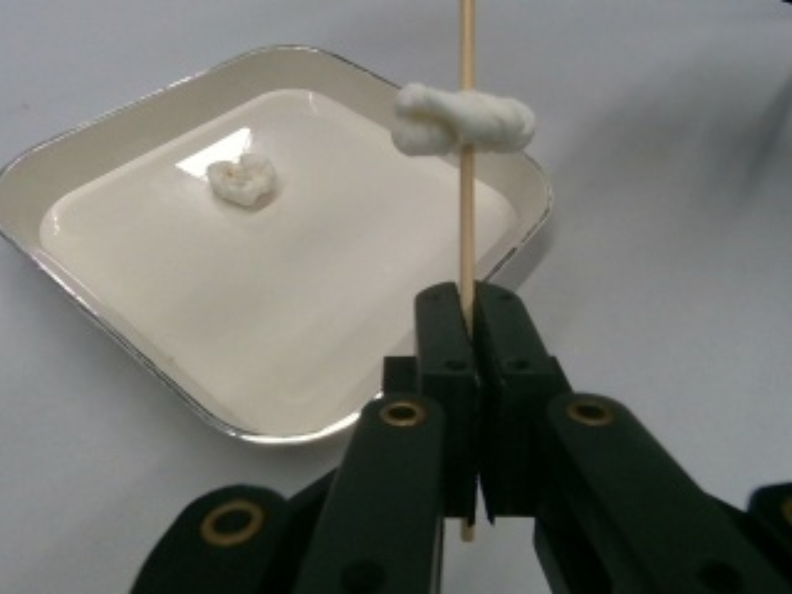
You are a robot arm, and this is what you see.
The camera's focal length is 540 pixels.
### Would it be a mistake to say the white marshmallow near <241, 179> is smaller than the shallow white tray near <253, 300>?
no

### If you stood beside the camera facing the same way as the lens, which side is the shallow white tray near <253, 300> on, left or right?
left

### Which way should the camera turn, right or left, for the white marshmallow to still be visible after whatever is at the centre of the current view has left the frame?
left

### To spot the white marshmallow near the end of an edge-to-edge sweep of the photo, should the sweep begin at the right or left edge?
right

